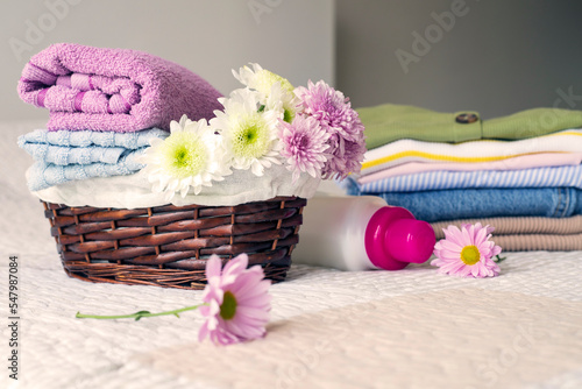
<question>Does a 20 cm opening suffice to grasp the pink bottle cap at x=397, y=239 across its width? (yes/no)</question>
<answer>Yes</answer>
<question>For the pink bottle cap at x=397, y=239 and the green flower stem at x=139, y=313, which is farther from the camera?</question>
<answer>The pink bottle cap</answer>
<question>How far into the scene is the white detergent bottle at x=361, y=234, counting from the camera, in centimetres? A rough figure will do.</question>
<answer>112 cm</answer>
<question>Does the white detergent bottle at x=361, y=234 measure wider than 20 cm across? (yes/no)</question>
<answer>No</answer>
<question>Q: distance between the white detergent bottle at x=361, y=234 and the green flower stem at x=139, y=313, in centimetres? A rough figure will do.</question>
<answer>35 cm</answer>
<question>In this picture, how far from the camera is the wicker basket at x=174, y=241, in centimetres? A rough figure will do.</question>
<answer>101 cm</answer>
